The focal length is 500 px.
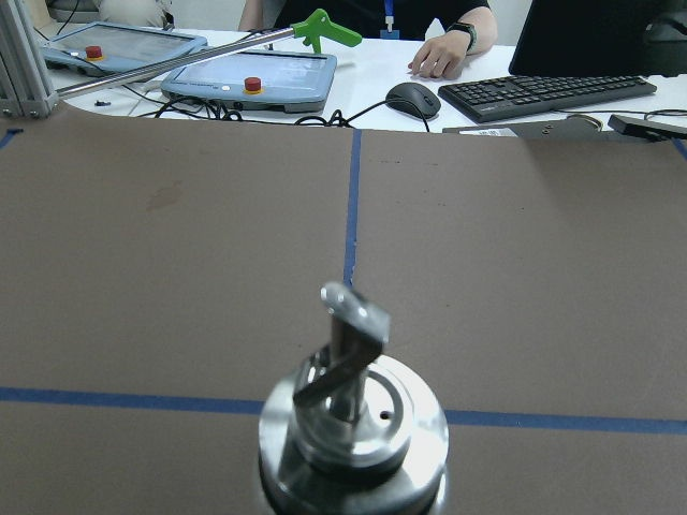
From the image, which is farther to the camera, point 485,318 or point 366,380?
point 485,318

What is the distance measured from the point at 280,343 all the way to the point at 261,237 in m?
0.126

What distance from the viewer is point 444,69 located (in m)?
1.032

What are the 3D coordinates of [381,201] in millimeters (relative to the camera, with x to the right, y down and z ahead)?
(38, -56, 507)

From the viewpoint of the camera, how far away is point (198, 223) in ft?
1.529

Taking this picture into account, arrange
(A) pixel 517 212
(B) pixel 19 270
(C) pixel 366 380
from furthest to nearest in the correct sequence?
1. (A) pixel 517 212
2. (B) pixel 19 270
3. (C) pixel 366 380

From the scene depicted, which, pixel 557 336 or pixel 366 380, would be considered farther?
pixel 557 336

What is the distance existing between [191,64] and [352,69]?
1.063ft

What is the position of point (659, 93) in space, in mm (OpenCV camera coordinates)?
(645, -332, 1012)

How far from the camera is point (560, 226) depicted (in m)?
0.486

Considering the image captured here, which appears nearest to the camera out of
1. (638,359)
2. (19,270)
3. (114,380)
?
(114,380)

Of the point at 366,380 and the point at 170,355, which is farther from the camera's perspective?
the point at 170,355

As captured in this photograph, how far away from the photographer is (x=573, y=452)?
30.8cm

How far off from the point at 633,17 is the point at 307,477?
75.5 cm

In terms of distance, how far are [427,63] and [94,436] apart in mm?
939

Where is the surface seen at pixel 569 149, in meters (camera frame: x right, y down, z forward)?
(0.274, -0.130, 0.606)

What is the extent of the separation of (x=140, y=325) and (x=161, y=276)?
0.054m

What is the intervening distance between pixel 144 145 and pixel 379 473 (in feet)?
1.738

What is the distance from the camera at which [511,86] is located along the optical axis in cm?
97.0

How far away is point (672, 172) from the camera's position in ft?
1.888

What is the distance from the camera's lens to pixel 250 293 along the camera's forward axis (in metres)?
0.400

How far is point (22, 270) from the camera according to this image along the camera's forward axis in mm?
407

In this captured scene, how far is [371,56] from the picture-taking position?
1103mm
